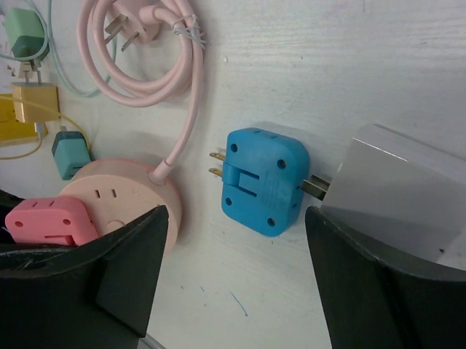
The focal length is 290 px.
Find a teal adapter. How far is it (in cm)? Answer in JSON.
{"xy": [70, 153], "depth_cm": 31.6}
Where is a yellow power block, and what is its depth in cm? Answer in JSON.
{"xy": [15, 132], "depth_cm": 36.6}
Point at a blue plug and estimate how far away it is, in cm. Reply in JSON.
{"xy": [266, 163], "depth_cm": 17.4}
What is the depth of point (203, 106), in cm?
21.3
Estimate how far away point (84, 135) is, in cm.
33.2
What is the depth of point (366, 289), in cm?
7.9
